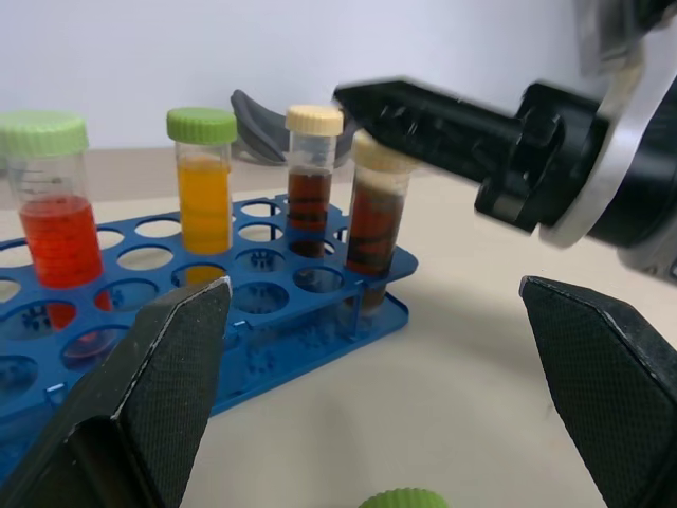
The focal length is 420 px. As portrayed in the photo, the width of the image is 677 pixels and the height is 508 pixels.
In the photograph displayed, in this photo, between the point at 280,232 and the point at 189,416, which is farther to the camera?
the point at 280,232

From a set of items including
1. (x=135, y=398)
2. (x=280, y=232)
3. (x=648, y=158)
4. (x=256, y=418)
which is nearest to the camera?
(x=135, y=398)

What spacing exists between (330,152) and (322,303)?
10.2 cm

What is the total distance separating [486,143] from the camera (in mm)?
147

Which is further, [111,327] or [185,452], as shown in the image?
[111,327]

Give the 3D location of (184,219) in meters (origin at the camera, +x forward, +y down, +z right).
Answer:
(0.236, -0.022, -0.089)

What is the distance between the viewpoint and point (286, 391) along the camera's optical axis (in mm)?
210

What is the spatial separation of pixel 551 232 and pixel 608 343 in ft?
0.333

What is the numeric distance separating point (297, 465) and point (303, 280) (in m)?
0.098

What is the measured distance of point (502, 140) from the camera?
0.475 ft

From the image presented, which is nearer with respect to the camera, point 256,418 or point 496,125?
point 496,125

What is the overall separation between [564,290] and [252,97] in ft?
2.024

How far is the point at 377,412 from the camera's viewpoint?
0.202 metres

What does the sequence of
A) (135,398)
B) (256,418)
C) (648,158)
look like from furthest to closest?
(256,418)
(648,158)
(135,398)

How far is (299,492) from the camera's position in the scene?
161mm

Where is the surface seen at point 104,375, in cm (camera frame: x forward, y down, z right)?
(6.1, 1.7, -3.5)

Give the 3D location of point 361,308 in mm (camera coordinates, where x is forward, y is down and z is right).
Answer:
(248, 30, 12)

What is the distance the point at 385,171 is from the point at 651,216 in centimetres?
11.0

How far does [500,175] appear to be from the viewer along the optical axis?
15.0cm

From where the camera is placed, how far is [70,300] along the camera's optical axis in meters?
0.187

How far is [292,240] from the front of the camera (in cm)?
26.4

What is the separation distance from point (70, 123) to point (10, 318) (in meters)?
0.089

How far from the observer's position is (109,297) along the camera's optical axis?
20.3 centimetres
